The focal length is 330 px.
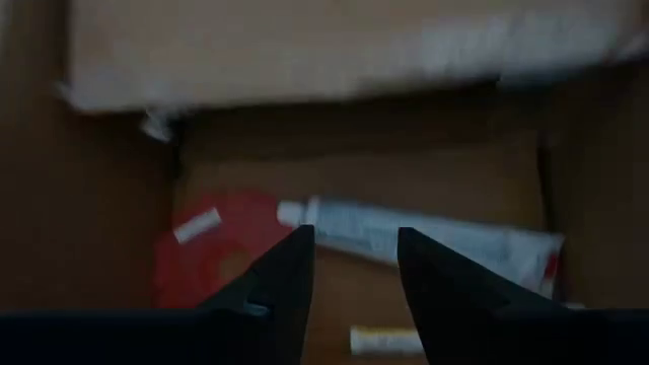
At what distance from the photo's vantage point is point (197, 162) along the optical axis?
27.8 centimetres

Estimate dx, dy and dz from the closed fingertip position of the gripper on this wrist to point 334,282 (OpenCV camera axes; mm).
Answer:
(-5, 55, 141)

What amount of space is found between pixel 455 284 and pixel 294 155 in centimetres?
21.2

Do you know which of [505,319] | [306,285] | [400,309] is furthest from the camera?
[400,309]

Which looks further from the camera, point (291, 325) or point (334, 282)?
point (334, 282)

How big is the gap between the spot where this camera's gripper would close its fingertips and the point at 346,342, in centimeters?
16.3

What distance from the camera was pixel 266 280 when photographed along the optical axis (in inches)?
2.70

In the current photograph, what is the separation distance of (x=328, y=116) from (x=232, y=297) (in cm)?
22.7

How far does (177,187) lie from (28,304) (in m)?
0.13

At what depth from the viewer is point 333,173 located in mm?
263

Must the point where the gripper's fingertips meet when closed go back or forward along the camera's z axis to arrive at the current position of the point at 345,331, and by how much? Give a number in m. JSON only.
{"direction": "forward", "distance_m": 0.134}

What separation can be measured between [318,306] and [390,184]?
10.9cm

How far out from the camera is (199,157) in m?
0.28

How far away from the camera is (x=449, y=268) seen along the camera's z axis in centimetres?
7.5

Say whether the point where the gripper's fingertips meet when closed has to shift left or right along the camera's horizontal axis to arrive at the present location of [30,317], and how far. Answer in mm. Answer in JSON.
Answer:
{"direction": "left", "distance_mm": 42}

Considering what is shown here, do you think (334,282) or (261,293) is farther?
(334,282)

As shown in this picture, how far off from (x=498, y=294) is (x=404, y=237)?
0.128 ft

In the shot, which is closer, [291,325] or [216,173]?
[291,325]

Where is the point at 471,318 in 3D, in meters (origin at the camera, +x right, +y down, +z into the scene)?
(0.028, 0.026, 0.063)

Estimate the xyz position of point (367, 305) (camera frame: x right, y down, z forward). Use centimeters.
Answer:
(3.0, 9.0, 24.6)

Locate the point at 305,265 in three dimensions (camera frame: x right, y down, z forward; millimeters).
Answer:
(-6, 21, 85)

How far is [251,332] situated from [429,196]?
225 millimetres

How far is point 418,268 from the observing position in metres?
0.09

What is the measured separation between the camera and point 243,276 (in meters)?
0.07

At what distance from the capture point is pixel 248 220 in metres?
0.25

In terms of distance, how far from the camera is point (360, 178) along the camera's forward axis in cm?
26.0

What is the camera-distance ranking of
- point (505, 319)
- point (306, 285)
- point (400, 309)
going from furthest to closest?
point (400, 309) > point (306, 285) > point (505, 319)
